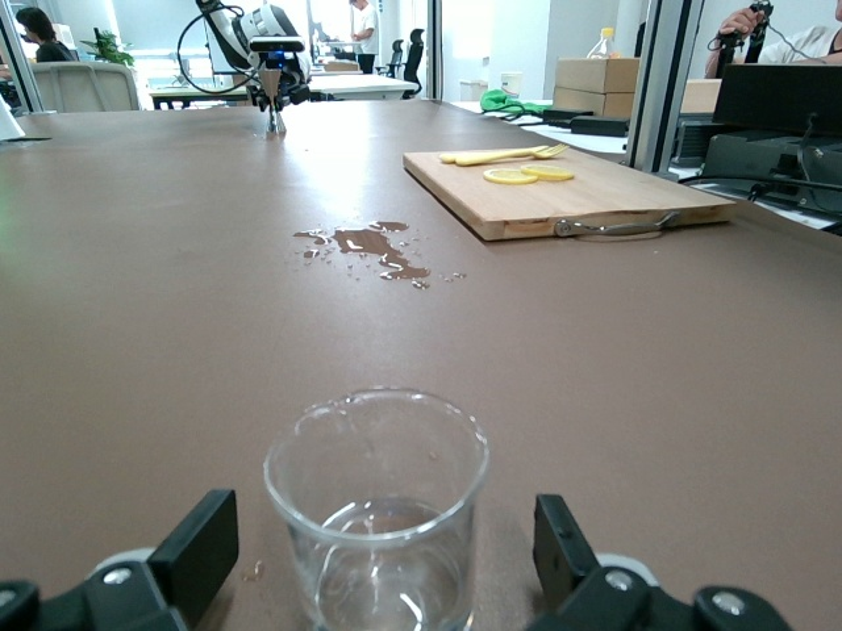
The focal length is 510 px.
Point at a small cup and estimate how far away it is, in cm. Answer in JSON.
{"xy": [375, 476], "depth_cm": 18.4}
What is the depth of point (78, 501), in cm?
17.6
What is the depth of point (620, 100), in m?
1.069
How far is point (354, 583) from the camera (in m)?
0.143
